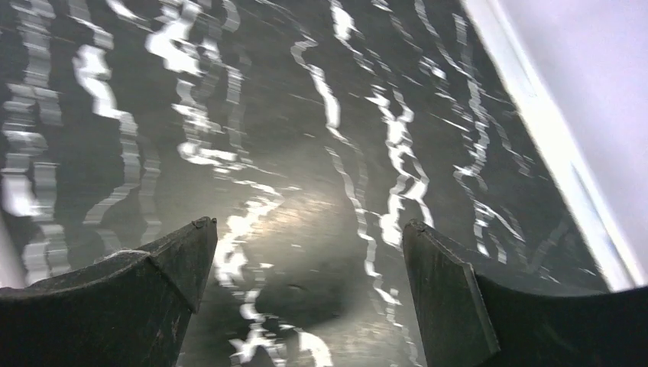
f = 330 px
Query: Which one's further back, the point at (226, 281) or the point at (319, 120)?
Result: the point at (319, 120)
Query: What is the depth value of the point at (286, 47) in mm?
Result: 244 millimeters
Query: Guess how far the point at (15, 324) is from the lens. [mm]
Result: 52 millimeters
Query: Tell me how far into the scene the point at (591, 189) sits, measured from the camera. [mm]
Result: 267 millimeters
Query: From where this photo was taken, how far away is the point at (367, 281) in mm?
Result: 215 millimeters
